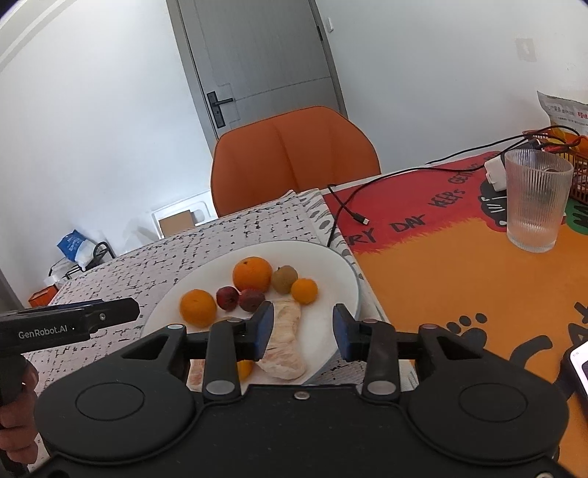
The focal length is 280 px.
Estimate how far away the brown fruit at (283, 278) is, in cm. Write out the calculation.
Physical size ≈ 2.8 cm
Endpoints: (276, 291), (291, 266)
Size in the image = √((291 − 276)² + (291 − 266)²) = 29 px
Depth = focal length × physical size ÷ size in the image = 280 × 2.8 ÷ 29 = 27.0 cm
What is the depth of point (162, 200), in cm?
164.5
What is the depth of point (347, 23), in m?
1.035
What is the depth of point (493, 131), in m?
0.549
